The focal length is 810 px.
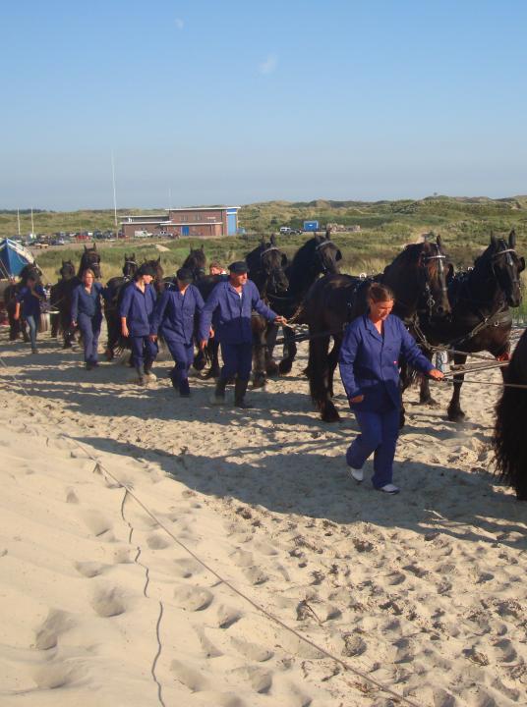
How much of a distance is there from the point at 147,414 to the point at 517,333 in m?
6.50

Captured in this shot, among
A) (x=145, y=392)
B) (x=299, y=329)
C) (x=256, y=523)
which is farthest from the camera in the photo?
(x=299, y=329)

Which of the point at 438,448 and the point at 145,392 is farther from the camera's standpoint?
the point at 145,392

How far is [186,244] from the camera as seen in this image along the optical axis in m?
62.1

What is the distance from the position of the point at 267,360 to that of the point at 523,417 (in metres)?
7.02

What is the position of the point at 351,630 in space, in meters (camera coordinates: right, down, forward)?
(0.49, 1.54, 4.50)

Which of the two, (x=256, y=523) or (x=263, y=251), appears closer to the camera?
(x=256, y=523)

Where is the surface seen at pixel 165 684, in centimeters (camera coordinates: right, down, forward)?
(-40, 136, 333)

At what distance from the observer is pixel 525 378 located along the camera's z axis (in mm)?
6145

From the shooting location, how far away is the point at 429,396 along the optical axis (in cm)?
1021

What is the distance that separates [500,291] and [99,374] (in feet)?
24.8

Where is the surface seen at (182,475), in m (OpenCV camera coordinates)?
(-0.77, 1.16, 7.68)

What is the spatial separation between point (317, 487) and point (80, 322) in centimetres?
831

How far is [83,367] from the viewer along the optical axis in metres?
14.9

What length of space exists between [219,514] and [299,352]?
925cm

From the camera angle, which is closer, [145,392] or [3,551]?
[3,551]

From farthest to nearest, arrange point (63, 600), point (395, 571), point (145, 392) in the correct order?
point (145, 392), point (395, 571), point (63, 600)

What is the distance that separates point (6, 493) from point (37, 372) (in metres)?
9.44

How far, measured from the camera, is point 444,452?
316 inches

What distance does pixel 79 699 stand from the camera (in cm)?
300

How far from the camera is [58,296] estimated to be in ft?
60.5

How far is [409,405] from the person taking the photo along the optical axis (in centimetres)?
1023

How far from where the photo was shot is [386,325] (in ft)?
22.4
